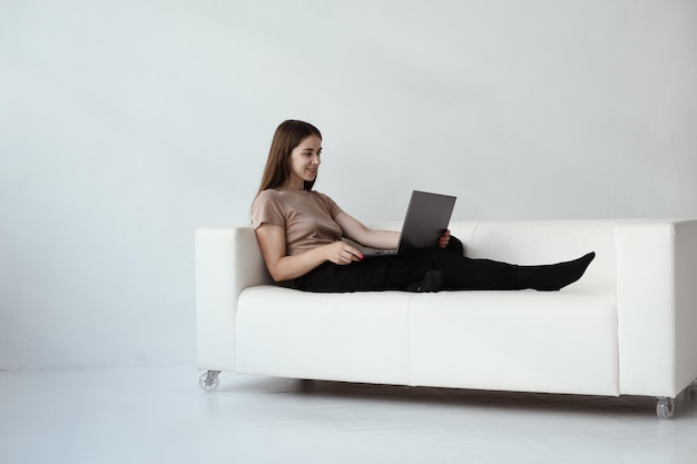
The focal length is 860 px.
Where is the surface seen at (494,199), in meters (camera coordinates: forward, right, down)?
(4.15, 0.71, -0.16)

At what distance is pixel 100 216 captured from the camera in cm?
420

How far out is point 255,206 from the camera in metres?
3.44

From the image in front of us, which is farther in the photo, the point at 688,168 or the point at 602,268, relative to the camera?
the point at 688,168

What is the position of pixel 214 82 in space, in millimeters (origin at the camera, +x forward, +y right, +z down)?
(4238, -663, -737)

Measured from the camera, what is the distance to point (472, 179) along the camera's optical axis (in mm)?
4160

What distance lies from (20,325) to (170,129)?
1197mm

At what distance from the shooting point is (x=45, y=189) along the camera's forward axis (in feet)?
13.7

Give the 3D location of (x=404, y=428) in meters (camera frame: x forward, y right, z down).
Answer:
(2.66, 0.17, 0.61)

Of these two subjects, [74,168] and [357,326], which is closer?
[357,326]

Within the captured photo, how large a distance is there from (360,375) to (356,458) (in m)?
0.74

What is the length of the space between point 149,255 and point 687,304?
2.52 m

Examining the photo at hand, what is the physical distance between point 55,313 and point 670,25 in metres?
3.29

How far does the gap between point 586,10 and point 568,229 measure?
1282 millimetres

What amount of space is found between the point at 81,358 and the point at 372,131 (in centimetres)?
180

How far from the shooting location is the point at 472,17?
4.16 metres

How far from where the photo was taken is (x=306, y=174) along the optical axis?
3.55 m

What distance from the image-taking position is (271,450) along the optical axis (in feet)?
7.94

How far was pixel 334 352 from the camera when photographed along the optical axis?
3059 mm

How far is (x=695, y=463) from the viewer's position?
2162mm

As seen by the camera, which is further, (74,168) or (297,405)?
(74,168)
